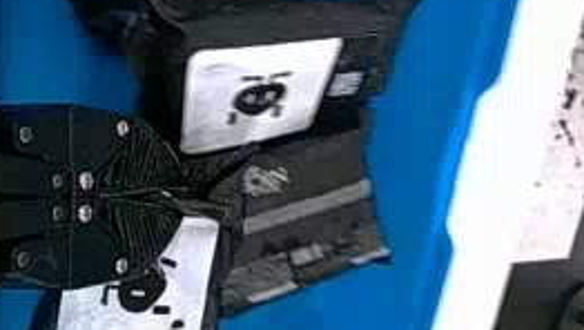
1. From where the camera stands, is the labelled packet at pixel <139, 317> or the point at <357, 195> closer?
labelled packet at pixel <139, 317>
